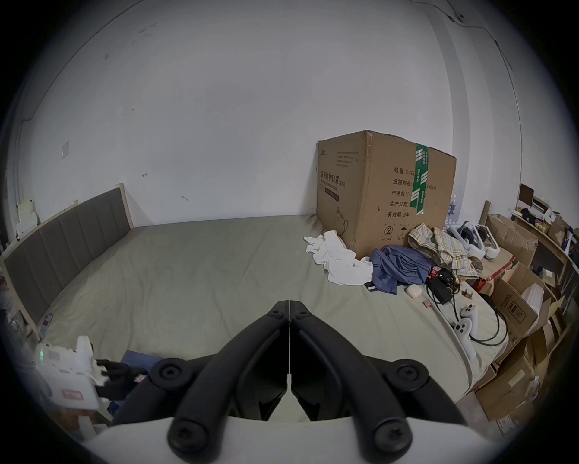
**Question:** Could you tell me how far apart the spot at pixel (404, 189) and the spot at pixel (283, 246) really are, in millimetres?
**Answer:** 562mm.

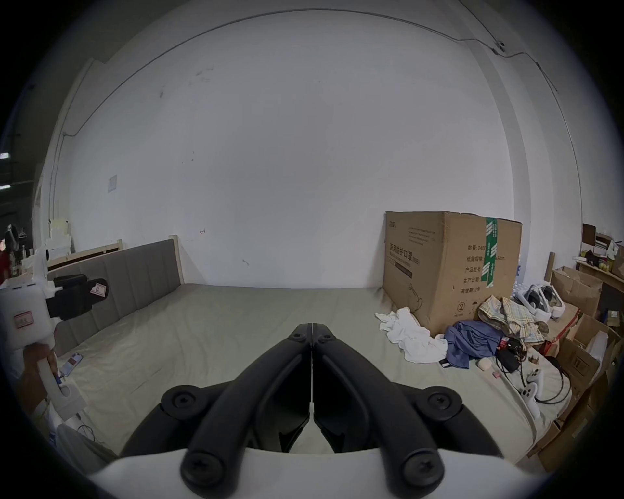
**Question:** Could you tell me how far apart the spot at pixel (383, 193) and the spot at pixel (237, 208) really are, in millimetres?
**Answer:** 951mm.

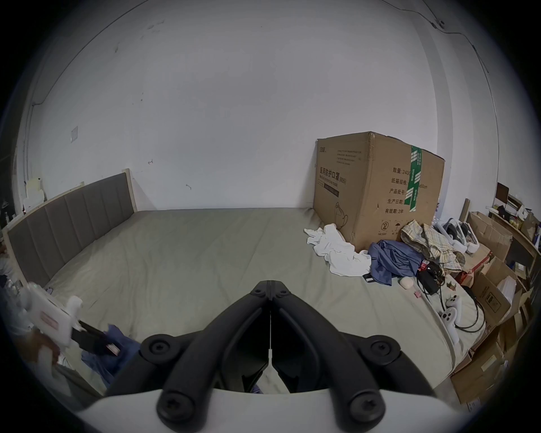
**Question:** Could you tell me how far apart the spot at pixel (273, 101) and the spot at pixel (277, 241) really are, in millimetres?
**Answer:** 888mm.

